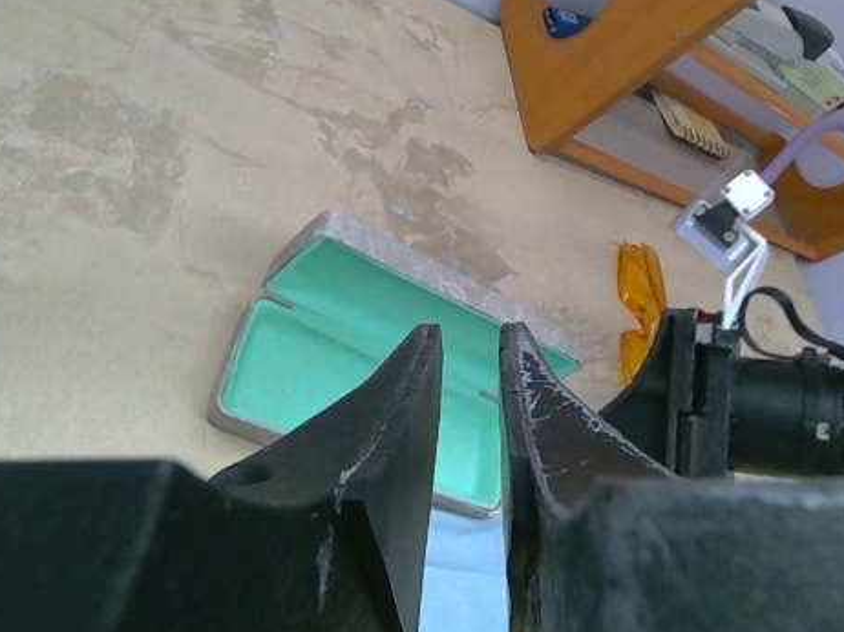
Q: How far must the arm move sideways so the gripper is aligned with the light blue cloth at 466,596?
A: 1.3 cm to the left
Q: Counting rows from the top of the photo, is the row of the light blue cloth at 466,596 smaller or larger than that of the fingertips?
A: larger
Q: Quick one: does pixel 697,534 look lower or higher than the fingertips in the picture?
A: lower
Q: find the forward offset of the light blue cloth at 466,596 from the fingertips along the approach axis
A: approximately 1.9 cm
